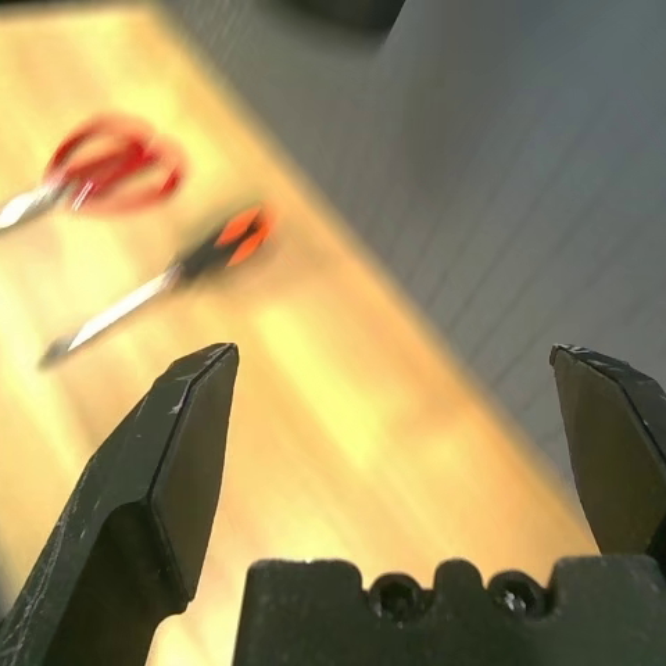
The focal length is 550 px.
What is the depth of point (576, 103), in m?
0.251
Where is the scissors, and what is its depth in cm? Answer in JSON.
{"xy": [233, 242], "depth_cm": 39.5}
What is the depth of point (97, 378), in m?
0.325
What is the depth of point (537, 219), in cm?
29.2
